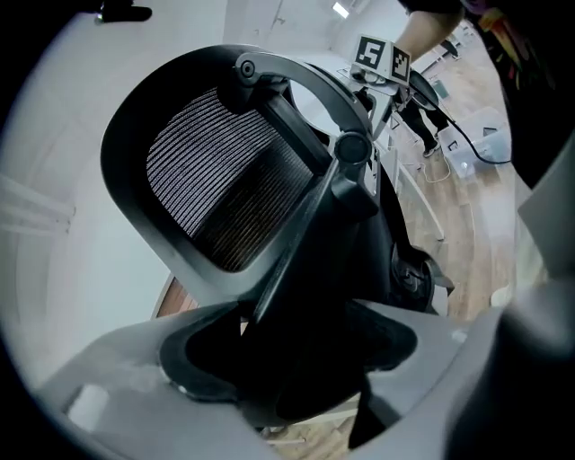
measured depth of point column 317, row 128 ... 74.3 centimetres.
